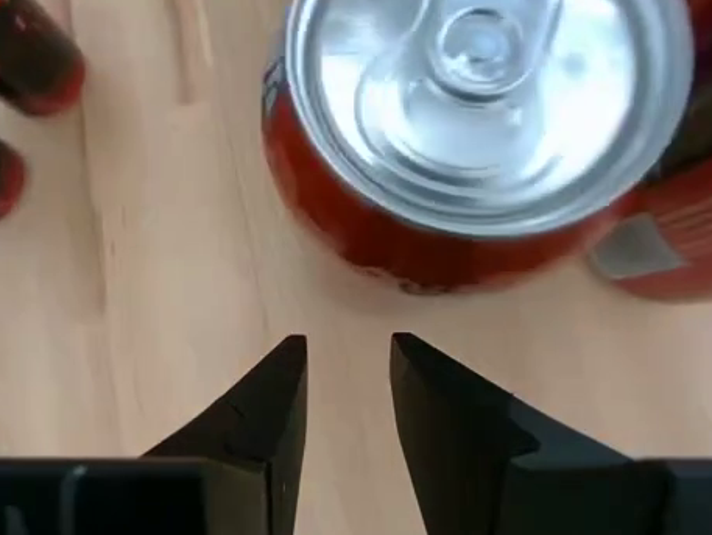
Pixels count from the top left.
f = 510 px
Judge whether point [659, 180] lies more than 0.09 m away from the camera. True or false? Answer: True.
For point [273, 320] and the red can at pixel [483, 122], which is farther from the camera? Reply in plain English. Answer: That would be point [273, 320].
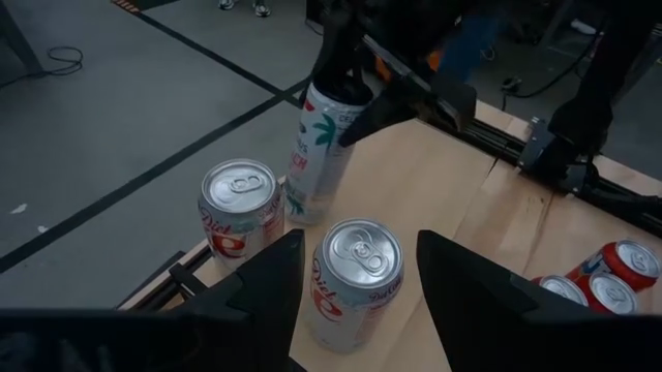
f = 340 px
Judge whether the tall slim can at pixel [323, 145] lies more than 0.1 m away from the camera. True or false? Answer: True.
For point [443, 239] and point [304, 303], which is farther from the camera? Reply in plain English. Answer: That would be point [304, 303].
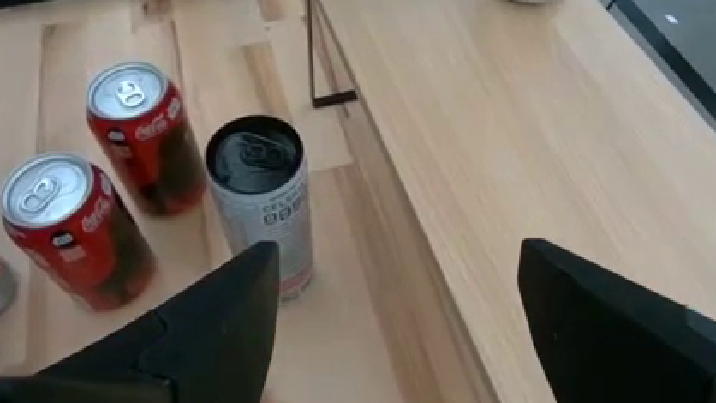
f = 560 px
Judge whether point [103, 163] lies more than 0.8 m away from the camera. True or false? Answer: False.
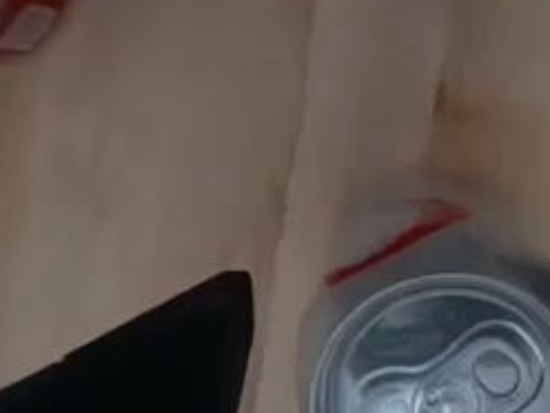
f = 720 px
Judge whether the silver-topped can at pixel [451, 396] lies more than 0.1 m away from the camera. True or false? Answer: True.
